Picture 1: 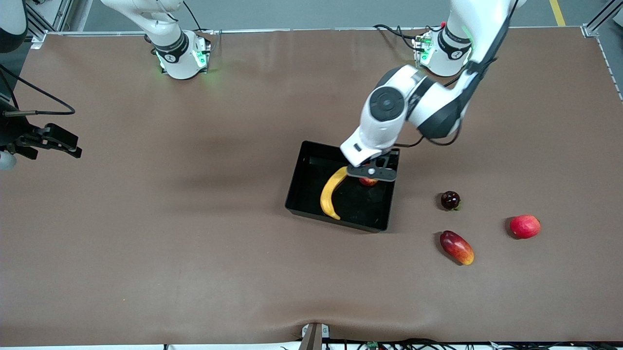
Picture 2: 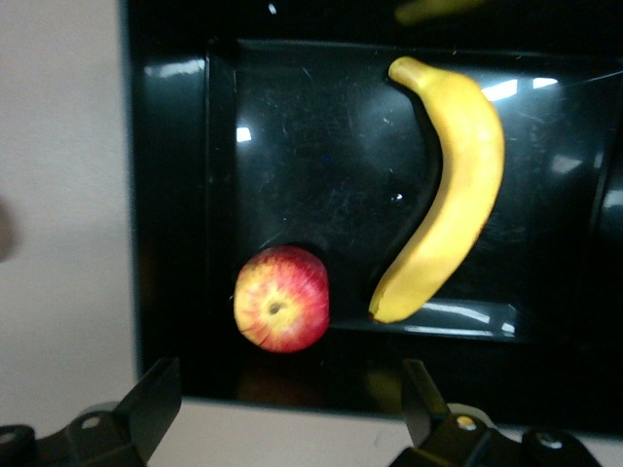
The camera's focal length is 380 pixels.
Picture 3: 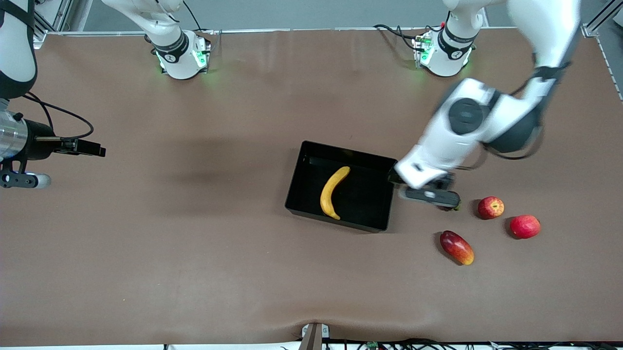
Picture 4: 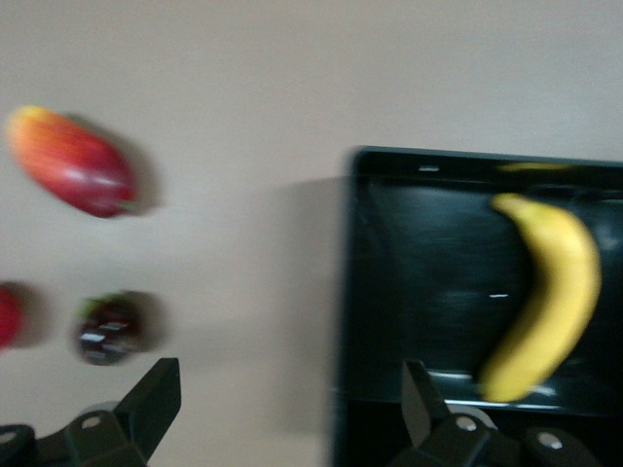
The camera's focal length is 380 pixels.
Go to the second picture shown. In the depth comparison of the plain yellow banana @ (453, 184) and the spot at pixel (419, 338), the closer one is the plain yellow banana @ (453, 184).
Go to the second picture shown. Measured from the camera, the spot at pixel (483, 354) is 29cm away.
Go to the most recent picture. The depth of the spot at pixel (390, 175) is 35cm.
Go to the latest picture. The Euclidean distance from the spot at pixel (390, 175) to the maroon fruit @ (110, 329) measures 28cm.
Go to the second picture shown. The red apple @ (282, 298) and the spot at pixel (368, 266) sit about 9cm from each other.
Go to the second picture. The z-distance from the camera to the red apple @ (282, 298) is 24cm.
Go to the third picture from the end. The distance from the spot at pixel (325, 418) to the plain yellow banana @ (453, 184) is 23cm.
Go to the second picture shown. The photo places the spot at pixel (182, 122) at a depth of 25cm.
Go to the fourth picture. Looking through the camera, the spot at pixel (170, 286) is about 37cm away.
